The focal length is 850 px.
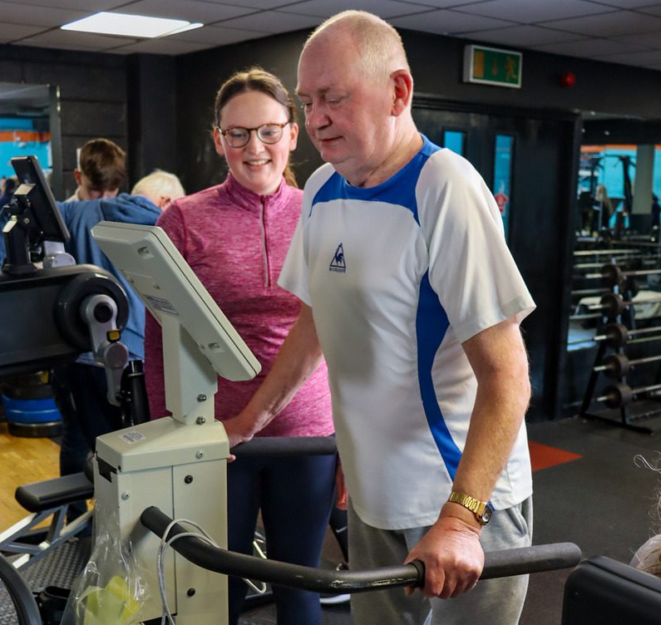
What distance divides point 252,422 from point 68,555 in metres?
1.79

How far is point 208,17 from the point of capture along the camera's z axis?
4.59 metres

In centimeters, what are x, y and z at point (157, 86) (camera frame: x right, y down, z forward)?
(-123, -161, 604)

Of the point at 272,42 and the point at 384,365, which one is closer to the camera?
the point at 384,365

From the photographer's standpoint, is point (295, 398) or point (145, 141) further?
point (145, 141)

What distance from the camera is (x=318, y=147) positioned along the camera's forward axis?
149 cm

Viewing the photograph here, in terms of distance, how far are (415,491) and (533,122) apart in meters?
4.62

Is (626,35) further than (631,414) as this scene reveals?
No

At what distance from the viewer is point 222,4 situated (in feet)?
13.8

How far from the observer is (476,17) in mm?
4413

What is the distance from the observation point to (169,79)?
19.9 ft

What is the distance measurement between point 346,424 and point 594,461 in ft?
12.7

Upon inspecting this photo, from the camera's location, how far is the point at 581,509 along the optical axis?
4246 mm

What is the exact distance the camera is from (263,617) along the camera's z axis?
2.98m

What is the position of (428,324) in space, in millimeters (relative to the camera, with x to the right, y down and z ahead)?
(166, 20, 1434)

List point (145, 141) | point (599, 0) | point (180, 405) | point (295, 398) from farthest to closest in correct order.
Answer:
point (145, 141), point (599, 0), point (295, 398), point (180, 405)

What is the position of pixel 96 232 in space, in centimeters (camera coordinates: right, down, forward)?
(-38, -13, 137)

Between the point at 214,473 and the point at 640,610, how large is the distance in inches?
26.1

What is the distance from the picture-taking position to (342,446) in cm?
163

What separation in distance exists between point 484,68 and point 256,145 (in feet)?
11.6

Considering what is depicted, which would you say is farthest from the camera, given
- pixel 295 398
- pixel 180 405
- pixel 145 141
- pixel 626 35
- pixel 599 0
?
pixel 145 141

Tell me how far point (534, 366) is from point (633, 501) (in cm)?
164

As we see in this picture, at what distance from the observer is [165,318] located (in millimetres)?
1364
